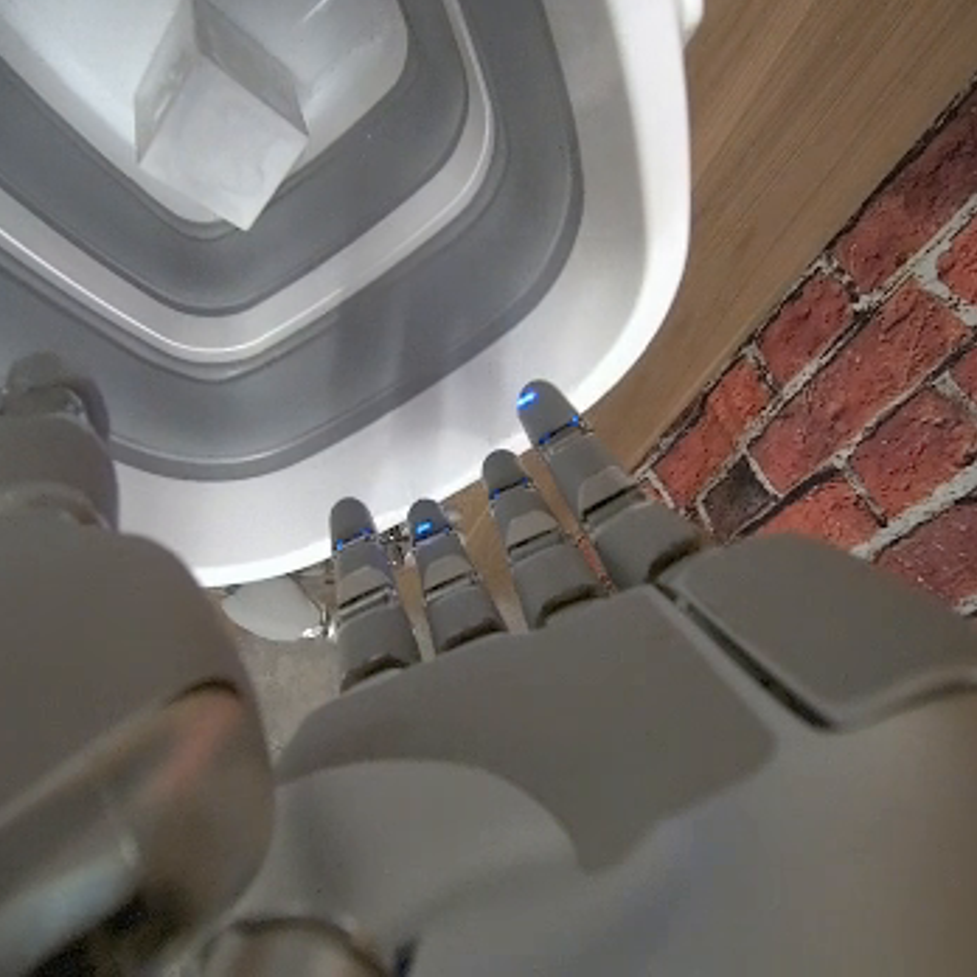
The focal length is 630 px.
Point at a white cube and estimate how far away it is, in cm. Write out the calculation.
Location: (228, 94)
Endpoints: (163, 186), (264, 48)
Span in pixels = √((264 − 163)² + (186 − 48)²) = 171 px
True span ≈ 7.1 cm
Depth = focal length × true span ÷ span in pixels = 630 × 7.1 ÷ 171 = 26.2 cm
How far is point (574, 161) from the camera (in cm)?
20.0
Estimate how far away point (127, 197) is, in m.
0.288
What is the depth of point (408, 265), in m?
0.269
